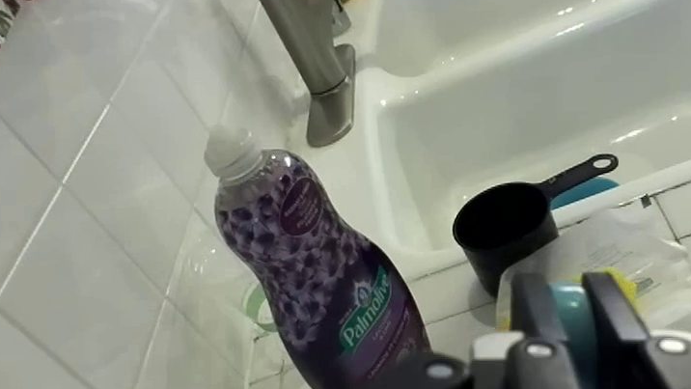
Query: What depth does the camera see the black measuring cup at pixel x=505, y=229 at?
Result: approximately 54.4 centimeters
Query: the depth at the purple soap bottle at pixel x=327, y=277?
Result: approximately 42.9 centimeters
Query: i need the depth for pixel x=356, y=40
Result: approximately 106.5 centimeters
Query: Pixel x=26, y=311 is how far from the camera?
Result: approximately 42.0 centimeters
Query: What is the true 3D distance from pixel x=303, y=298 to the purple soap bottle at pixel x=327, y=277?
Result: approximately 1.9 centimeters
Query: Relative to the camera, is pixel x=98, y=261 nearer than pixel x=284, y=370? Answer yes or no.
Result: yes
